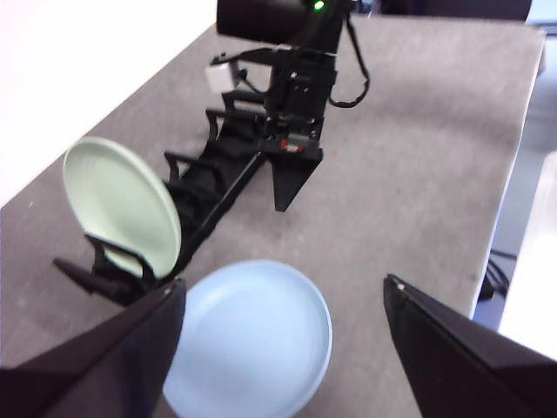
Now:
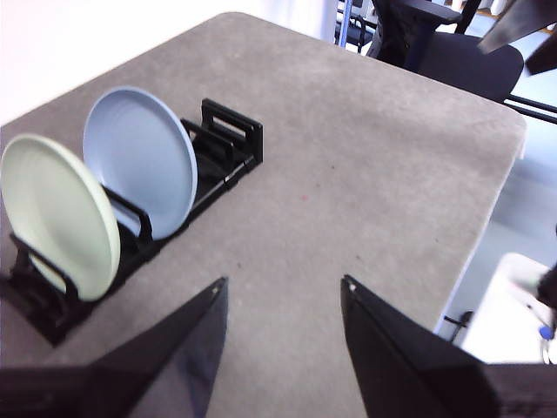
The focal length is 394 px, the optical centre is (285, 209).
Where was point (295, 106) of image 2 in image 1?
hidden
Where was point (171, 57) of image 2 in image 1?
[186, 66]
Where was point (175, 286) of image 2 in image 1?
[235, 252]
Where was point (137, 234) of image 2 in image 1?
[191, 215]
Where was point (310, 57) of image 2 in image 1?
hidden
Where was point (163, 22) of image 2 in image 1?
[171, 36]
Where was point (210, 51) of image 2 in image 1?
[219, 52]
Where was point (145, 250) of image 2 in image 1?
[202, 227]
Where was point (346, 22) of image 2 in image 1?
out of view
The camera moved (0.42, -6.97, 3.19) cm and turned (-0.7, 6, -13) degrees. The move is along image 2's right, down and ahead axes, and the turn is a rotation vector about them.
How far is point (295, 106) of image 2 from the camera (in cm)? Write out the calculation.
In image 1: hidden, so can't triangulate
Depth by eye ≈ 78.9 cm
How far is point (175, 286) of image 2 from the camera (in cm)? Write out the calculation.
In image 1: (235, 252)
Lens distortion: small
Corrected for the turn = (235, 252) rotated by (0.7, -6, 13) degrees = (185, 231)
Shift in y = 231 - 286 = -55 px
Pixels from centre = 231 - 209 = 22 px
Depth = (focal length × move down - pixels from centre × move ahead) / shift = (394 × (-6.97) - 22 × 3.19) / (-55) = (-2746.18 - 70.18) / (-55) = -2816.36 / (-55) = 51.2 cm
